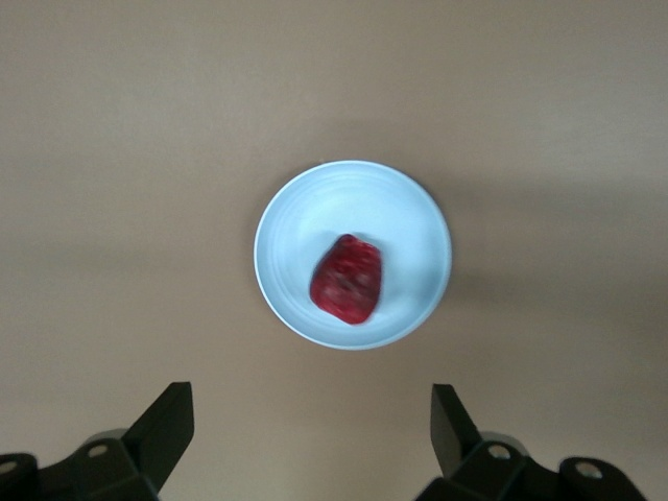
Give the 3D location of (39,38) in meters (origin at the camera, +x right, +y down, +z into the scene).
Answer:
(-0.293, -0.213, 0.395)

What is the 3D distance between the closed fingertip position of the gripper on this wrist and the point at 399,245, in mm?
277

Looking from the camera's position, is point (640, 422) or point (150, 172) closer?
point (150, 172)

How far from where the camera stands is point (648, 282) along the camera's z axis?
0.430m

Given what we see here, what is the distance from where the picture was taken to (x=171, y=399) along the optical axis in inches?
5.25

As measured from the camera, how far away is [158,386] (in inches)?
19.29

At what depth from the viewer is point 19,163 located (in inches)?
16.81

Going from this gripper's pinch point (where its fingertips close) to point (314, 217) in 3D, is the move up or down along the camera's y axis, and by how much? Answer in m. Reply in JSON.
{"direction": "up", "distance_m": 0.101}

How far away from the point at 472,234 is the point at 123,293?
0.394 meters

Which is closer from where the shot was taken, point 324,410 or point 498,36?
point 498,36

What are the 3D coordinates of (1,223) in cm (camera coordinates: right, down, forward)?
(-37.3, -3.5, 44.5)

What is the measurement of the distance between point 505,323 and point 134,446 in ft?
1.366

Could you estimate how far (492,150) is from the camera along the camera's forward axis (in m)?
0.403

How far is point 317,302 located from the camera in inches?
14.29

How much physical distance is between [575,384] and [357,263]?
0.311m

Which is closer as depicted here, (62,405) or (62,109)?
(62,109)

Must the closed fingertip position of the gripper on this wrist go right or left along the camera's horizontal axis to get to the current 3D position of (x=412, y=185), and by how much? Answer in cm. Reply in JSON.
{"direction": "right", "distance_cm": 8.4}

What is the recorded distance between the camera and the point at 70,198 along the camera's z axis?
435 mm

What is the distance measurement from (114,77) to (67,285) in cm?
23.7

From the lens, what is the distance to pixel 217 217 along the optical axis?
1.421ft

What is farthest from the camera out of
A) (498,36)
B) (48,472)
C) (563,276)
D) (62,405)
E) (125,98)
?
(62,405)

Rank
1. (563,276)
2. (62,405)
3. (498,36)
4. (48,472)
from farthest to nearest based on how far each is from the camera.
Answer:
1. (62,405)
2. (563,276)
3. (498,36)
4. (48,472)

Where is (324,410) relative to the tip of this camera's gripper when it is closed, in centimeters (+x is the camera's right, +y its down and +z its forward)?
(-0.6, 12.6, 32.3)

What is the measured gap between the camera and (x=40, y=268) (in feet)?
1.499

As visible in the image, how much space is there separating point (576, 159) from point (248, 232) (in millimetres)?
344

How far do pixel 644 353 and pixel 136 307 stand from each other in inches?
22.81

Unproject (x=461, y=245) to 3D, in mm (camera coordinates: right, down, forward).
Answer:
(132, -10, 429)
